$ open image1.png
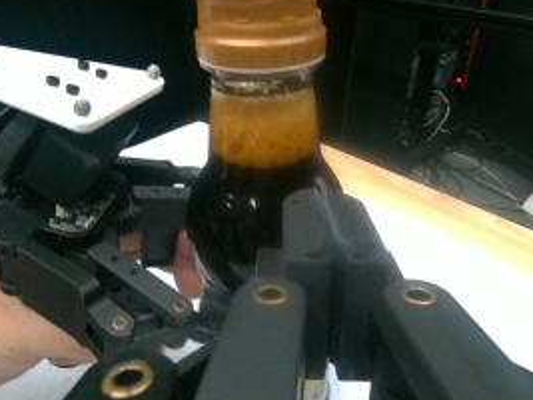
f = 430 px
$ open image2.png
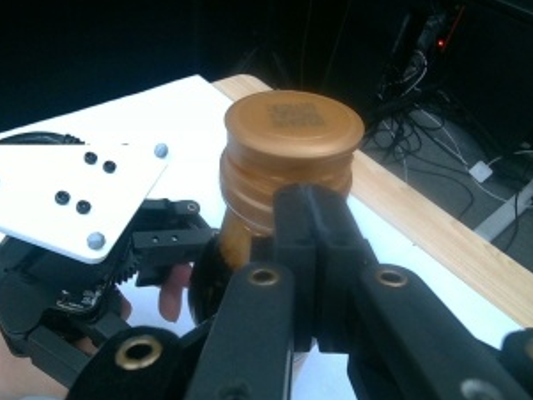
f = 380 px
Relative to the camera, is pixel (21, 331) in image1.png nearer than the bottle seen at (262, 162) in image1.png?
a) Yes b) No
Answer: b
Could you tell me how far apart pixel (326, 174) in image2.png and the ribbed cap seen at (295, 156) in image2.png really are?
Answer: 1.1 cm
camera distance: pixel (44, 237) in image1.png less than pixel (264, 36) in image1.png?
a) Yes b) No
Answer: b
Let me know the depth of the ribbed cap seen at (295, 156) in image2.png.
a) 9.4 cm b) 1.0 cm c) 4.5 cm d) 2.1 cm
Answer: a
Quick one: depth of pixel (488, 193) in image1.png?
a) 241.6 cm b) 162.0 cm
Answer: b
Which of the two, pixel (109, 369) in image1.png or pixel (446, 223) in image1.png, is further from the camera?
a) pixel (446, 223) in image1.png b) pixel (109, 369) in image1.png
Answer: a
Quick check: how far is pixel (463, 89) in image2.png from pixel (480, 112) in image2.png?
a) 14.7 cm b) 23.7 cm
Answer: a
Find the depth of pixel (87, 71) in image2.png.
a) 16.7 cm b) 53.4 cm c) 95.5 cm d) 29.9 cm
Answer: c
